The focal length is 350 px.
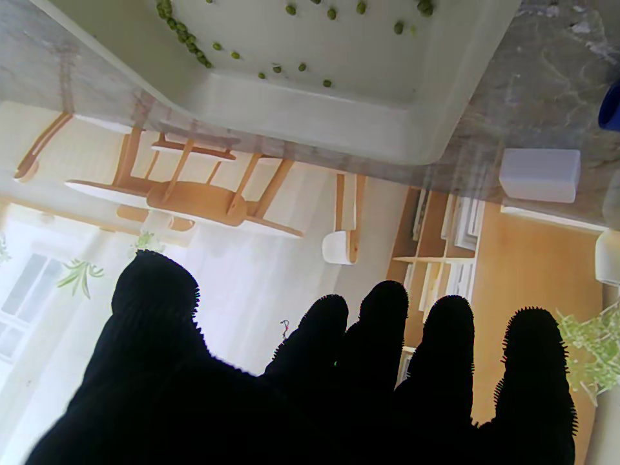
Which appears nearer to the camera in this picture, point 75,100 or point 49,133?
point 75,100

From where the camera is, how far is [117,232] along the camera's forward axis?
57.3cm

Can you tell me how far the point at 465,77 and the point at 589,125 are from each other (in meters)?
0.149

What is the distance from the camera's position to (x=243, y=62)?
27.7 cm

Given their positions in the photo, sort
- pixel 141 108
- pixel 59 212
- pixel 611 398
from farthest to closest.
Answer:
pixel 59 212 > pixel 141 108 > pixel 611 398

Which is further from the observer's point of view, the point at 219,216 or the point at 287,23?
the point at 219,216

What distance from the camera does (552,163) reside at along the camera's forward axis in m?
0.274

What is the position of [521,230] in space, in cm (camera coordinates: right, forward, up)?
(29.1, 46.0, 0.3)

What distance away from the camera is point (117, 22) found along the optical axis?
8.82 inches

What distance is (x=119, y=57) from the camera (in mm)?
238

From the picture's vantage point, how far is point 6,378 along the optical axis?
0.516m

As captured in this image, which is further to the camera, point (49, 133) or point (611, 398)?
point (49, 133)

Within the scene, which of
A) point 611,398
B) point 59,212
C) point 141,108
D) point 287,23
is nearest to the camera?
point 287,23

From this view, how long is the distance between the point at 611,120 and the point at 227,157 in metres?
0.507

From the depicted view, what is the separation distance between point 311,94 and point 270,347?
1.030ft

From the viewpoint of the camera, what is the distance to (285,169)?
554mm

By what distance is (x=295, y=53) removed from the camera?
0.801 feet

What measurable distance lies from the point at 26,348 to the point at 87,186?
0.257 metres

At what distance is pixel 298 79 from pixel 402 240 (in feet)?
0.919

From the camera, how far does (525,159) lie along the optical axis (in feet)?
0.946

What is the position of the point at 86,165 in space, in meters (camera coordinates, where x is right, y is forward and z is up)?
(-0.372, 0.628, 0.112)

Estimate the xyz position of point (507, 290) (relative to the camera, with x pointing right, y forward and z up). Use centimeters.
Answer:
(25.6, 43.4, -7.6)

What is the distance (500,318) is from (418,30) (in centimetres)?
37.0
